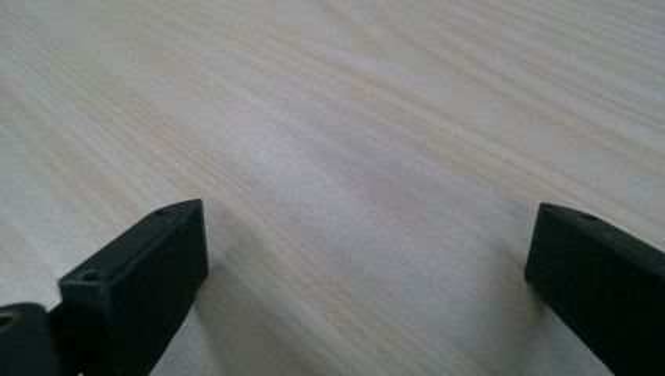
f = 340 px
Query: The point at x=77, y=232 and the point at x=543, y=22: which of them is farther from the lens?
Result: The point at x=543, y=22.
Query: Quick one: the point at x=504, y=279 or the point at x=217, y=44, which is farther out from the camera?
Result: The point at x=217, y=44.
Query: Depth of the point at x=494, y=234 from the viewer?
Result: 103 millimeters.
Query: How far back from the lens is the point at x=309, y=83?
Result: 132 millimeters.
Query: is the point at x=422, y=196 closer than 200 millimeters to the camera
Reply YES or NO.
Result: YES.
